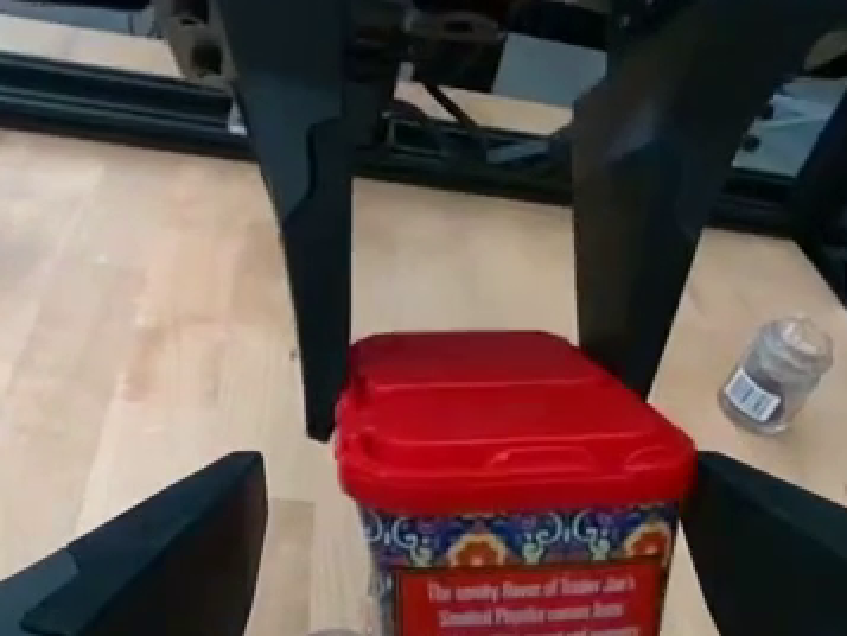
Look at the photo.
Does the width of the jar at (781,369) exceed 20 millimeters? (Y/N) Y
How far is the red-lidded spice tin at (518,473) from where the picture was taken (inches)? 3.7 inches
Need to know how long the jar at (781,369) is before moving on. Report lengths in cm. 6.6 centimeters
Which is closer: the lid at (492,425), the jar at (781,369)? The lid
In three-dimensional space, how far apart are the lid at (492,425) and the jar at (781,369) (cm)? 35.6 centimeters
